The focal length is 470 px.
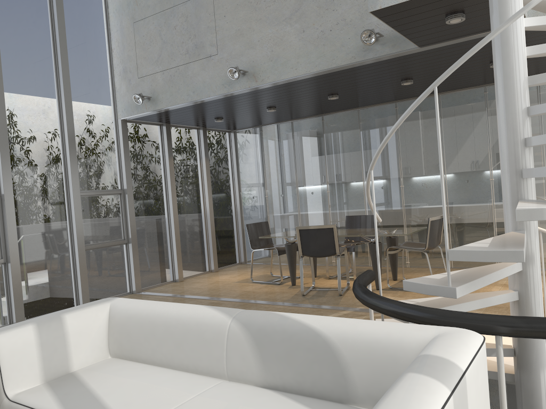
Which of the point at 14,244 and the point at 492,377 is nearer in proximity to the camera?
the point at 492,377

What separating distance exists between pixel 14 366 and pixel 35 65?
4.83 m

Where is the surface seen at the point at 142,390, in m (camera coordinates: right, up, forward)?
(-0.69, -0.98, 2.50)

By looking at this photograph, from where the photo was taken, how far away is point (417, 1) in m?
3.47

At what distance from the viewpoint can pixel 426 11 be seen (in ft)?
12.1

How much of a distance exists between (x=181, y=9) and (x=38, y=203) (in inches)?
126

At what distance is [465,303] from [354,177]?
209 inches

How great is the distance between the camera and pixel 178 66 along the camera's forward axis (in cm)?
647

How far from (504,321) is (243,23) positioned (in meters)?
4.77

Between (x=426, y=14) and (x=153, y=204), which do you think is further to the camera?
(x=153, y=204)

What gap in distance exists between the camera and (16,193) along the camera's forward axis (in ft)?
19.6

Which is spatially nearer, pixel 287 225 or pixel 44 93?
pixel 44 93

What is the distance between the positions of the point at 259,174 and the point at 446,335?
7341mm

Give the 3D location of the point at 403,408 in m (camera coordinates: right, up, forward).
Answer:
(0.39, -0.60, 1.40)

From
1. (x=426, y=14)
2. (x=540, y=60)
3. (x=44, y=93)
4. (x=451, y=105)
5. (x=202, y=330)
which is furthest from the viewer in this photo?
(x=451, y=105)

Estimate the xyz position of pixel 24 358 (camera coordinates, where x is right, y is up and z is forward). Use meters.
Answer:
(-1.43, -0.88, 2.72)

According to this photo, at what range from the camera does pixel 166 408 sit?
2.26 m

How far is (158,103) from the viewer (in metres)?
6.74

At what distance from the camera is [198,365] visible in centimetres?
269

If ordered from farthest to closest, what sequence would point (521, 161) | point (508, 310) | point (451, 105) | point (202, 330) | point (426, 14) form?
point (451, 105)
point (508, 310)
point (426, 14)
point (521, 161)
point (202, 330)

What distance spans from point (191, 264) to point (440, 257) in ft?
13.8

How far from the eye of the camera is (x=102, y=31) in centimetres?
715

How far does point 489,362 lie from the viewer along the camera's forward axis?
3489 millimetres
